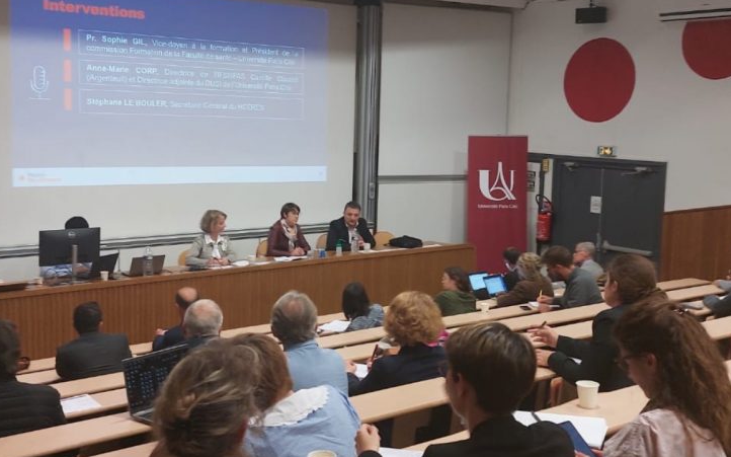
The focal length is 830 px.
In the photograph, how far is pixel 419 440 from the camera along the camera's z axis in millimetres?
3386

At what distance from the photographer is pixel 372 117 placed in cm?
965

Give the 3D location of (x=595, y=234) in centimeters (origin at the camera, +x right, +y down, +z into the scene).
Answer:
(276, 8, 1003)

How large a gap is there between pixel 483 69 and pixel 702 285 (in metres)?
4.74

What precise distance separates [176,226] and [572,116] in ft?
16.4

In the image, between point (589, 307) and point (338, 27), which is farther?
point (338, 27)

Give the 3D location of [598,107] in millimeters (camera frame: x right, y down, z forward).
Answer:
(2778, -1432, 10004)

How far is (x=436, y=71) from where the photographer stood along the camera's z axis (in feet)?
33.5

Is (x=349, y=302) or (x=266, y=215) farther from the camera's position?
(x=266, y=215)

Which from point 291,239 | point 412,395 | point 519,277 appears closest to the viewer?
point 412,395

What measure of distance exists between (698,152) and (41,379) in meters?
7.23

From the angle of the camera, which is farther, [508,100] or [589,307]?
[508,100]

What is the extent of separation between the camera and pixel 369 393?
3.24 m

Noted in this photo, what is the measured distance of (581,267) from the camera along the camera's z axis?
6.36 meters

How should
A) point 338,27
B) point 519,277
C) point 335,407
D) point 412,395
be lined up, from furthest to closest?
point 338,27 → point 519,277 → point 412,395 → point 335,407

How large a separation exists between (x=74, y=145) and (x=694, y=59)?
6437mm

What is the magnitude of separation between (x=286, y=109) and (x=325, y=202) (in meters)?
1.17

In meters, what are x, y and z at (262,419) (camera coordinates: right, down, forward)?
(-0.29, 0.53, 2.33)

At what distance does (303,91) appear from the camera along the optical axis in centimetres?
922

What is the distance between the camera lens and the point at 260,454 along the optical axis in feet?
7.70

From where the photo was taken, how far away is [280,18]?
8.96m

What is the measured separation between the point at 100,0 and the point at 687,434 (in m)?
7.06

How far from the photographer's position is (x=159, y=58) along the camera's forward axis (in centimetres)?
815
